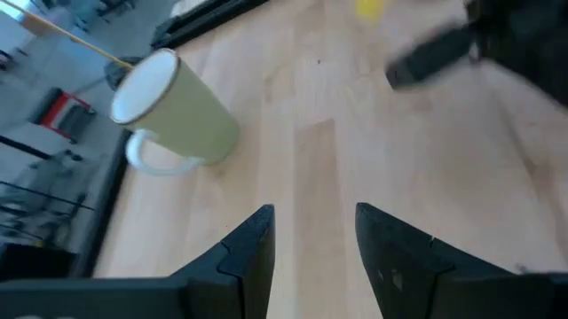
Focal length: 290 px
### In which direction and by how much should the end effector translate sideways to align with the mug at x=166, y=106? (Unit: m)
left by 0.126 m

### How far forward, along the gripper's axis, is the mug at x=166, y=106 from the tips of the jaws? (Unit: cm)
18.0 cm

